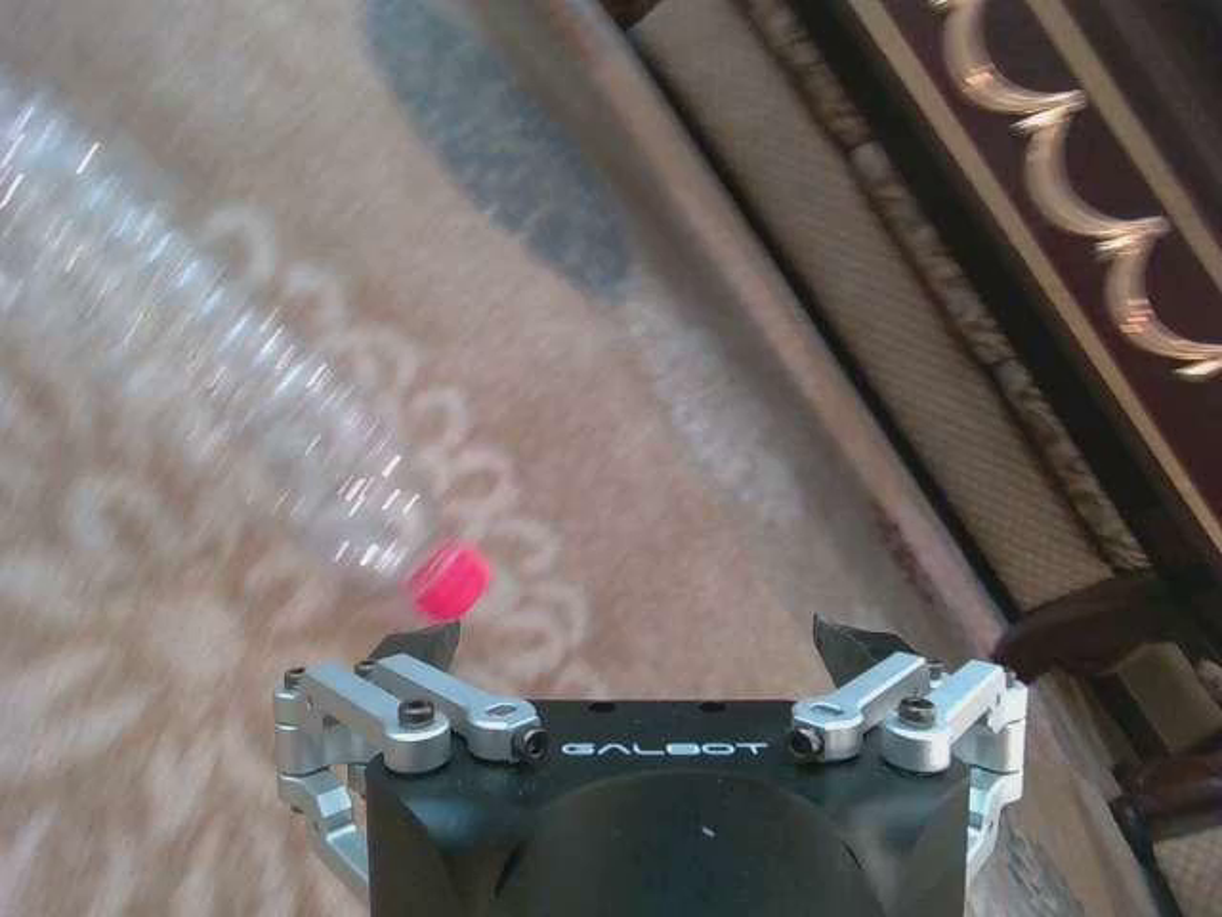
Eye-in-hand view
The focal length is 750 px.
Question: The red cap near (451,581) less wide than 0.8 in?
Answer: No

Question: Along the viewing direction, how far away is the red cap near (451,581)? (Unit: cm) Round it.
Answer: 29

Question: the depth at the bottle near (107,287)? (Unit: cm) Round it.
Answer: 28

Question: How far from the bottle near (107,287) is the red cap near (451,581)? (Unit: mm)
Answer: 171

